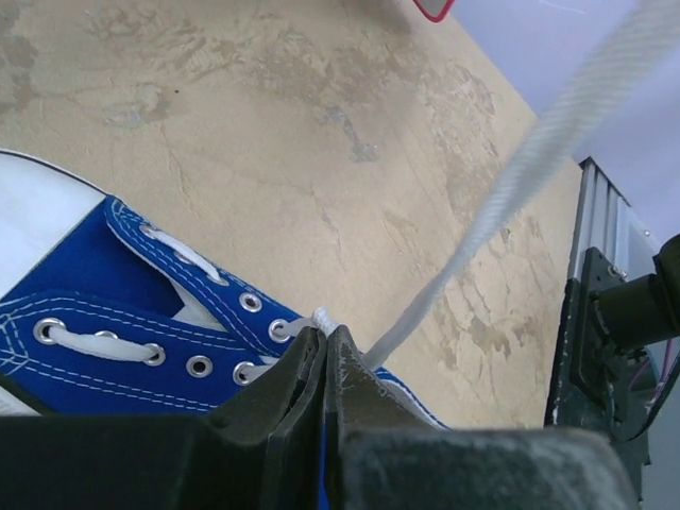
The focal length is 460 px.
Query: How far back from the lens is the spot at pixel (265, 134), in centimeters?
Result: 30.7 cm
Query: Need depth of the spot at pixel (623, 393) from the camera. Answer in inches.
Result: 16.3 in
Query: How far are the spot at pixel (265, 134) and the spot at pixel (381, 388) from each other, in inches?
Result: 9.7 in
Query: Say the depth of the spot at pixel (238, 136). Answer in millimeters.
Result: 293 mm
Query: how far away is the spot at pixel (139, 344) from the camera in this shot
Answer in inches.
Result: 6.5 in
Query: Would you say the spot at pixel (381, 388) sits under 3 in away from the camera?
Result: no
